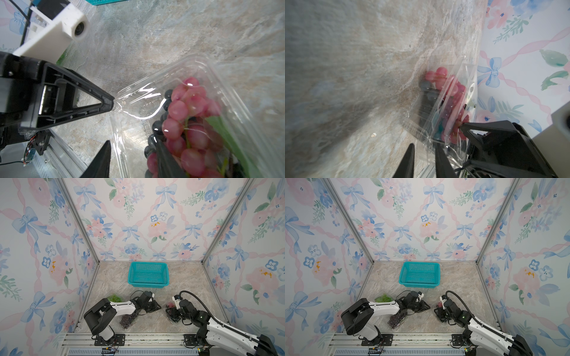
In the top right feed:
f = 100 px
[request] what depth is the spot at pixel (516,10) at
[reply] 41.2 cm
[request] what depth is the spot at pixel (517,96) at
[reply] 47.3 cm
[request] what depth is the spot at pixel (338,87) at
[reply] 8.0 cm
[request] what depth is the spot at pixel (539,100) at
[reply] 43.2 cm
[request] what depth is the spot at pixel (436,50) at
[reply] 17.9 cm
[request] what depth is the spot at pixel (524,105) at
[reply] 46.5 cm
